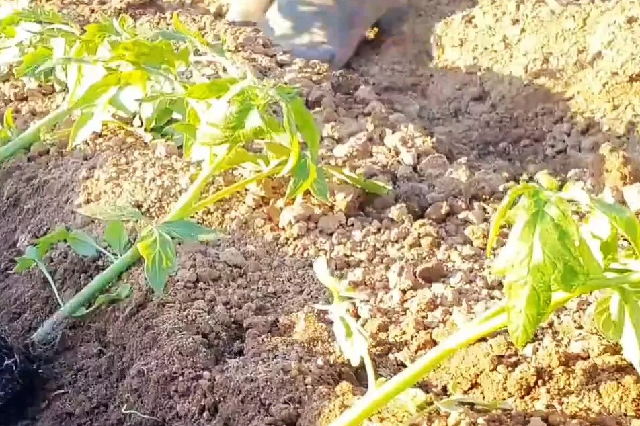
Q1. what is distance of the young tomato plant seen at <219, 149> to the camera
Answer in cm. Leave out the unit.
A1. 56.9

